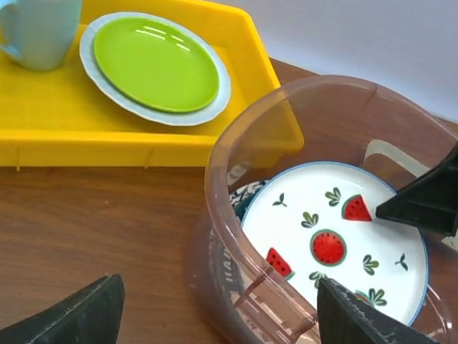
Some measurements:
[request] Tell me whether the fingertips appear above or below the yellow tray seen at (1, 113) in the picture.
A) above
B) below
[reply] B
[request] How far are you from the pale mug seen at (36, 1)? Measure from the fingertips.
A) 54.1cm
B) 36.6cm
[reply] B
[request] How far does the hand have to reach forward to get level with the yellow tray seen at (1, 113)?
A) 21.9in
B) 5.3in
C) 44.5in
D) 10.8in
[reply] D
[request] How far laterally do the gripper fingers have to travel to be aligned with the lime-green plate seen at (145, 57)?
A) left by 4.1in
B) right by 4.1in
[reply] A
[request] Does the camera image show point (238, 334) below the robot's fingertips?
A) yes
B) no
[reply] A
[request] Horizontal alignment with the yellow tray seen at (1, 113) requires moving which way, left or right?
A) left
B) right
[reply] A
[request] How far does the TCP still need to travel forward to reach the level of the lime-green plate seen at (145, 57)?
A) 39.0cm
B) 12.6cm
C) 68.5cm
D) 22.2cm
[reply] A
